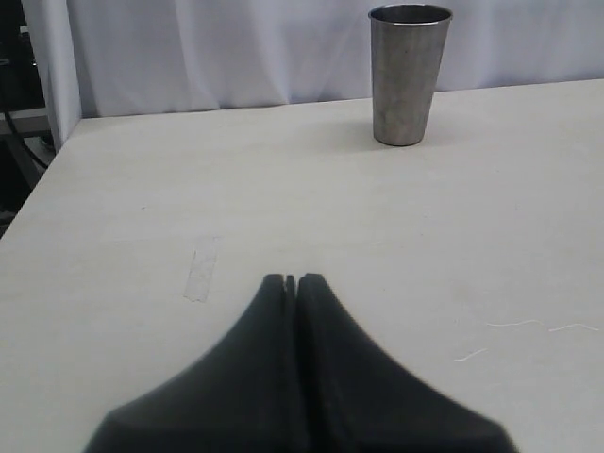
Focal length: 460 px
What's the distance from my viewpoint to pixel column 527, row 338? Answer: The z-distance from the camera to pixel column 527, row 338 is 321 millimeters.
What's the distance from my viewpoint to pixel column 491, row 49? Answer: The z-distance from the camera to pixel column 491, row 49 is 672 millimeters.
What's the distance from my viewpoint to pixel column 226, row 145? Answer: The z-distance from the camera to pixel column 226, row 145 is 581 millimeters.
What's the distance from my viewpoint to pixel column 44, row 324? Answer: The z-distance from the camera to pixel column 44, row 324 is 350 millimeters.
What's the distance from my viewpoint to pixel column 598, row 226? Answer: The z-distance from the camera to pixel column 598, row 226 is 417 millimeters.
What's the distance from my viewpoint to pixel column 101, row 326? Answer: The z-distance from the camera to pixel column 101, row 326 is 346 millimeters.
